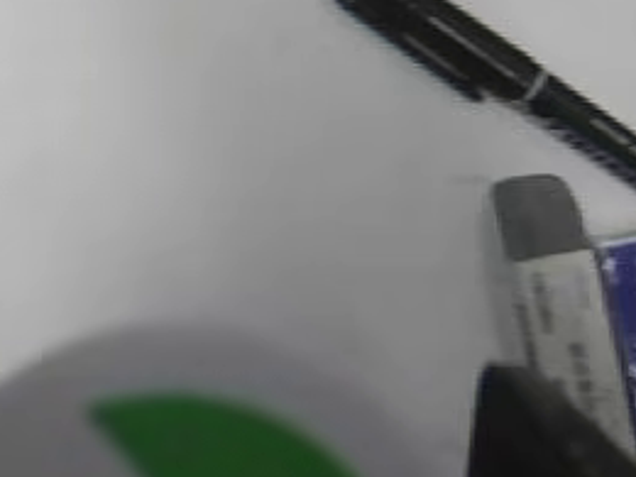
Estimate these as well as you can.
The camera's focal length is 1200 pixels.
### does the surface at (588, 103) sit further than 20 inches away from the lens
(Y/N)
N.

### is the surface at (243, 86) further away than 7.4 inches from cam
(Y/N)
Y.

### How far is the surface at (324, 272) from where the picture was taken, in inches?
Depth: 10.1 inches.

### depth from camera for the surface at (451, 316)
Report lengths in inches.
10.2 inches.

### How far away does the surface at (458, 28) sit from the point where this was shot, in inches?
The surface at (458, 28) sits about 9.9 inches away.

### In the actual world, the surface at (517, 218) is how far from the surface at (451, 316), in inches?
They're about 1.0 inches apart.

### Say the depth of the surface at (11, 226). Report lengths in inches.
It's about 9.8 inches away.

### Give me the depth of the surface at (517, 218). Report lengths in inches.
The camera is 10.1 inches from the surface at (517, 218).

